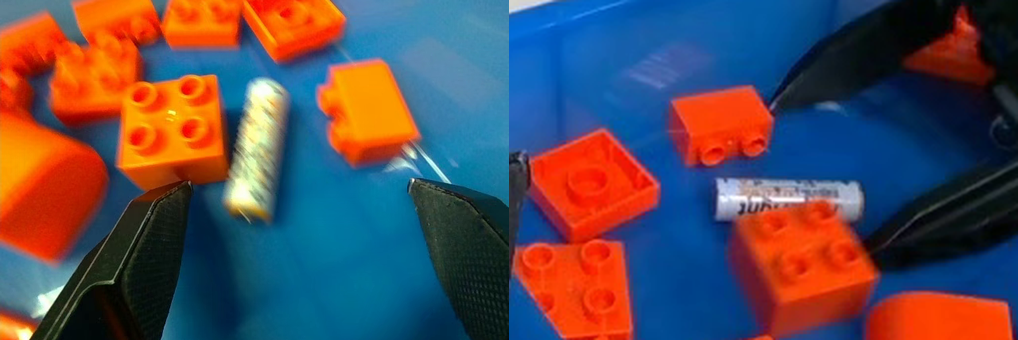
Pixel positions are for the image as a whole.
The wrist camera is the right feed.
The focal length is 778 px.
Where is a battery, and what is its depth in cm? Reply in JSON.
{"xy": [784, 196], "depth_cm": 23.1}
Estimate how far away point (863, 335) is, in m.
0.214
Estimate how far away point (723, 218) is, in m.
0.232
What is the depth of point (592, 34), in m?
0.223
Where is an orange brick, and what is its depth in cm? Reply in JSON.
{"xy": [800, 258], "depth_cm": 20.6}
